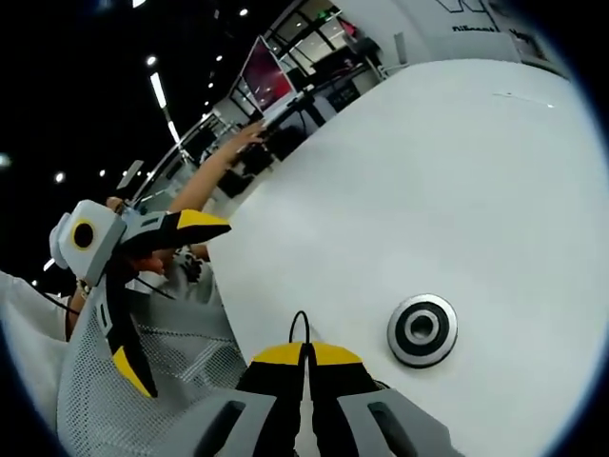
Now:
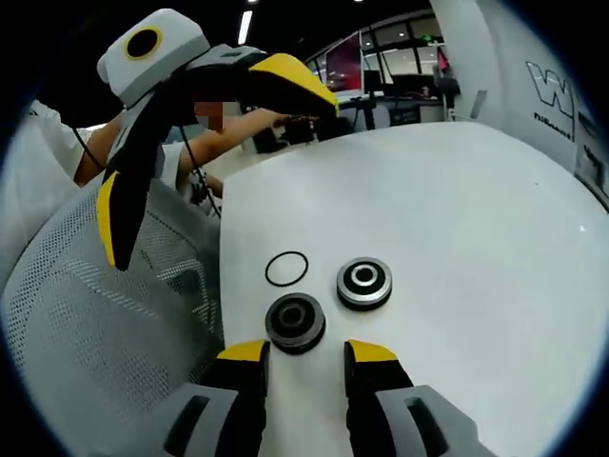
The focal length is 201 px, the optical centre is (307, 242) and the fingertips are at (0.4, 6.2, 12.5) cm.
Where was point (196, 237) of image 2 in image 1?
[203, 327]
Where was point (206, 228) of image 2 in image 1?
[209, 316]
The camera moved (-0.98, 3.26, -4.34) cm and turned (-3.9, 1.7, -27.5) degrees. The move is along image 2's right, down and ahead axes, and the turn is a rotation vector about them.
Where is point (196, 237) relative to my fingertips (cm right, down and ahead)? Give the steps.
Match in image 1: (203, 327)
Lens distortion: too large to triangulate
Depth: about 24.8 cm
Right of the camera: about -15.2 cm
Down from the camera: about -0.7 cm
Offset = (right, down, depth) - fingertips = (-15.2, -0.7, 24.8) - (0.4, 6.2, 12.5) = (-15.6, -6.9, 12.3) cm
Between the fingers? no
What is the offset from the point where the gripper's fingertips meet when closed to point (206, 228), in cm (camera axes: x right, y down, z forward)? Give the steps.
Match in image 1: (209, 316)
Lens distortion: too large to triangulate
Depth: about 27.7 cm
Right of the camera: about -15.3 cm
Down from the camera: about -2.0 cm
Offset = (right, down, depth) - fingertips = (-15.3, -2.0, 27.7) - (0.4, 6.2, 12.5) = (-15.7, -8.2, 15.2) cm
Between the fingers? no
